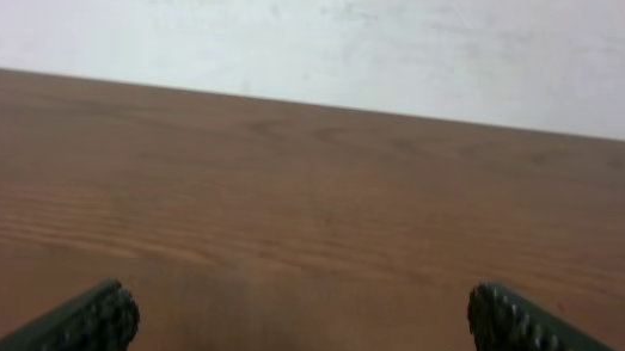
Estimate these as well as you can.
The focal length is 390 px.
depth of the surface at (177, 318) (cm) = 26.5
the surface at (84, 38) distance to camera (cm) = 54.1
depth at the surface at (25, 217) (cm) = 32.4
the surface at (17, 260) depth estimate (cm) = 28.7
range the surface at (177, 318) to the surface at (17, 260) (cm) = 13.7
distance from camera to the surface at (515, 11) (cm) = 54.5
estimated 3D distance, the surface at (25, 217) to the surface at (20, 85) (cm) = 31.5
